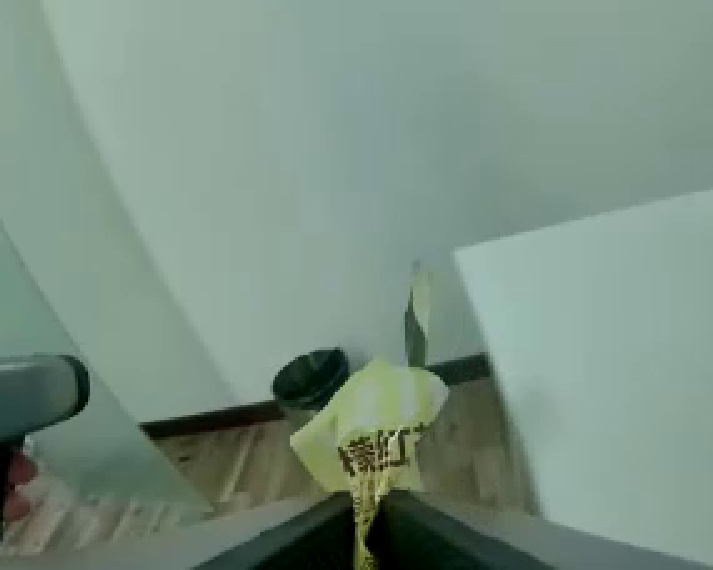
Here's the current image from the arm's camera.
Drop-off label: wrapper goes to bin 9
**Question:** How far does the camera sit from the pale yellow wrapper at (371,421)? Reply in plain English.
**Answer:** The pale yellow wrapper at (371,421) is at a depth of 111 mm.

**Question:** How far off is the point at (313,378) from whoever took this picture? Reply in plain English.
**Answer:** Looking through the camera, the point at (313,378) is about 1208 mm away.

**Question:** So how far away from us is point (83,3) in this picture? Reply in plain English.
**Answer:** From the viewpoint of this photo, point (83,3) is 859 mm away.

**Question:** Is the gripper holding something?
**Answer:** Yes, the gripper is holding a crumpled wrapper.

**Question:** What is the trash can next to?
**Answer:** The trash can is on the floor next to the wall.

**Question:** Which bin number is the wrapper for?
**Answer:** Bin 9

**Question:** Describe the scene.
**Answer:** A gripper holds a crumpled pale yellow wrapper with dark printed characters. Beyond it, a dark-lined trash can stands on a wood-look floor against a pale wall with a dark baseboard. A plain white surface fills the right side, and part of a dark rounded object shows at the left edge.

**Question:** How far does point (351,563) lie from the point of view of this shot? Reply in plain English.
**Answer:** From the look of it, point (351,563) is 93 mm from the camera.

